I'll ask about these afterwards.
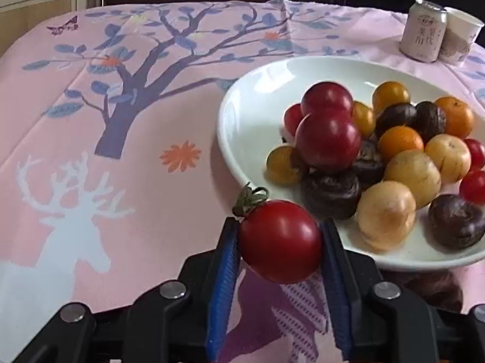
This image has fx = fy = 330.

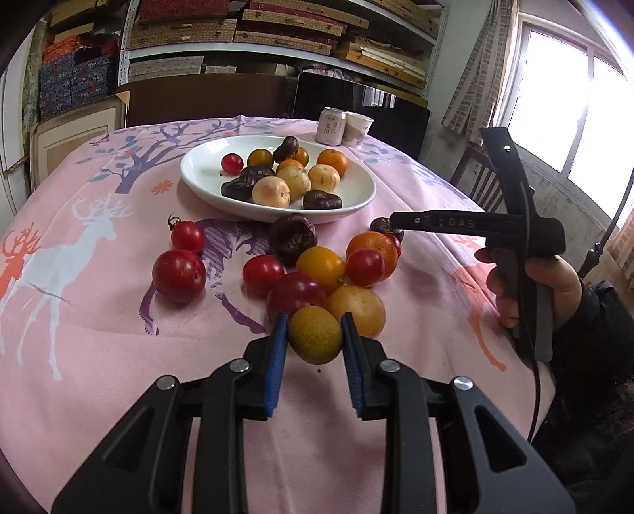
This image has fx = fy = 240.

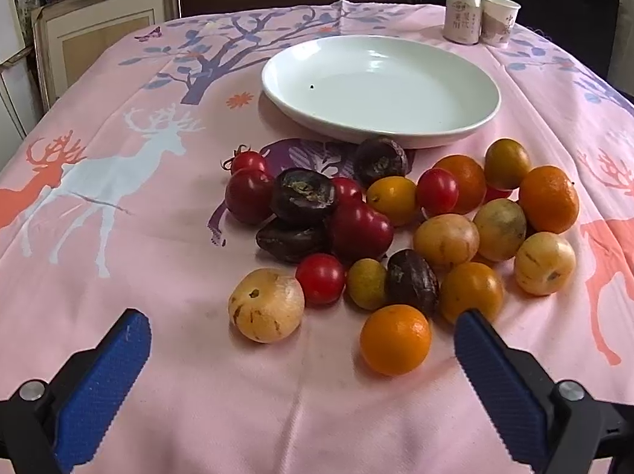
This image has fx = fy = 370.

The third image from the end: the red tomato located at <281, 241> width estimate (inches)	1
